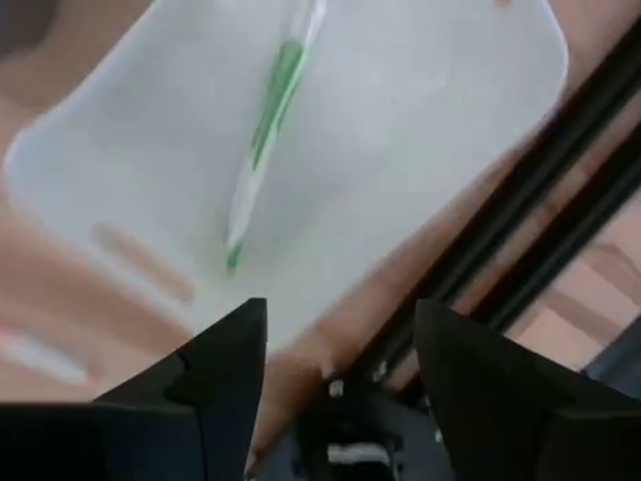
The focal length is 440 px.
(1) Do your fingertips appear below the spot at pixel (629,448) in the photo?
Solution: no
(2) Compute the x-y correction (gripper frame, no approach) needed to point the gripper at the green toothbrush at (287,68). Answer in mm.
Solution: left: 17 mm, up: 61 mm
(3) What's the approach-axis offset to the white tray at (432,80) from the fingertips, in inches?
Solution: approx. 6.2 in
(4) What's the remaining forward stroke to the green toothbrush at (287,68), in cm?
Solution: approx. 14.5 cm
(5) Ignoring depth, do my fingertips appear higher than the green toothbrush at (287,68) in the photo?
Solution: no
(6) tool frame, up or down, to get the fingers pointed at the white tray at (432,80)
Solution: up
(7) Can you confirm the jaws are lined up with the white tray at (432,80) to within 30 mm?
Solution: no
